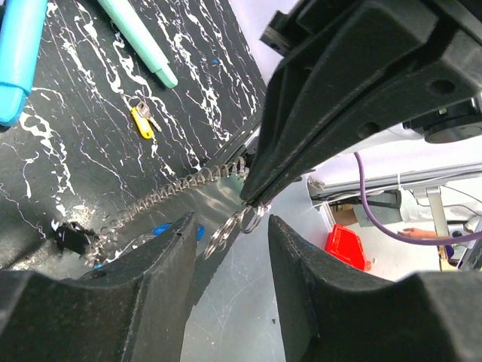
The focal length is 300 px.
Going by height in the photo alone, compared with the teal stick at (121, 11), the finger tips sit lower.
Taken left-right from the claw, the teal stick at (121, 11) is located 15.5 cm left.
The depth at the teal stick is 40.0 cm.
